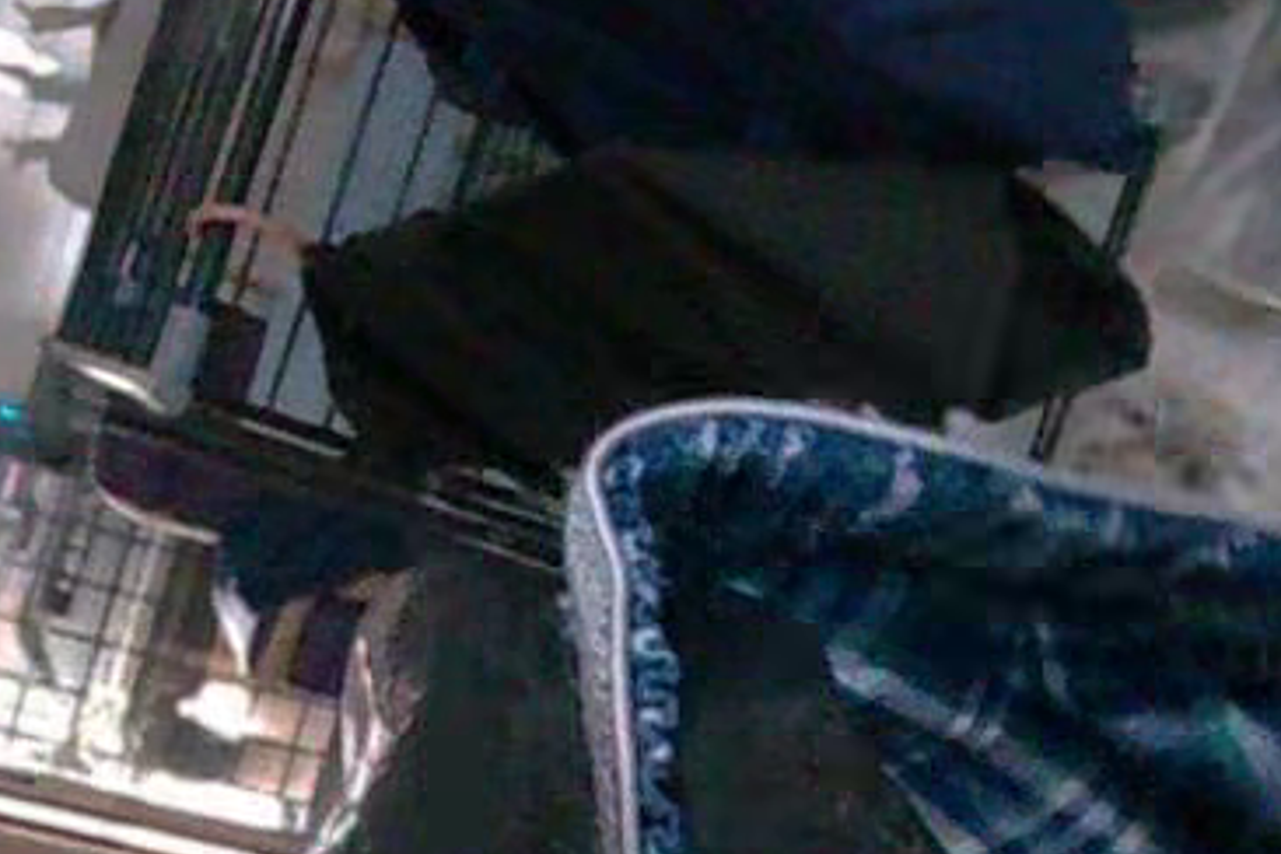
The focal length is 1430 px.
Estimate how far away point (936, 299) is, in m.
0.69
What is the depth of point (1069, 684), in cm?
10.5
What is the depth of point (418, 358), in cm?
76.6
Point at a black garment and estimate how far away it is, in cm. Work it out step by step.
Location: (628, 285)
Opposite edges: (327, 343), (1094, 246)
Span in the image = sqrt((1094 - 327)^2 + (343 - 246)^2) = 773 px
Actual span: about 40.5 cm
Distance from the camera = focal length * actual span / span in the image = 1430 * 40.5 / 773 = 74.9 cm
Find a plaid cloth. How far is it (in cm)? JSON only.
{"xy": [1149, 691], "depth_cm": 10.4}
